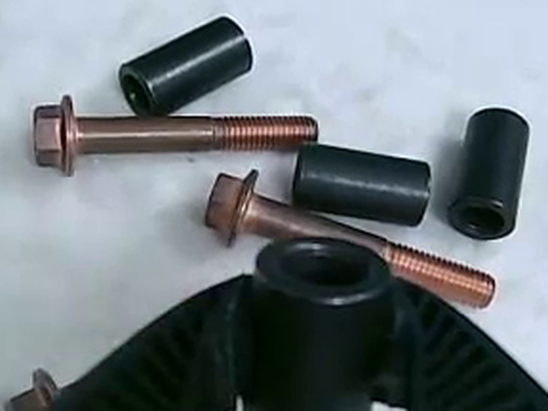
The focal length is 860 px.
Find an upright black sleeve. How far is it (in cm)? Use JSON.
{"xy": [314, 387], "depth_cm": 12.3}
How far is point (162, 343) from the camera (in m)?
0.114
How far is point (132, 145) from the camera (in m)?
0.214
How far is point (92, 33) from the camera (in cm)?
24.3
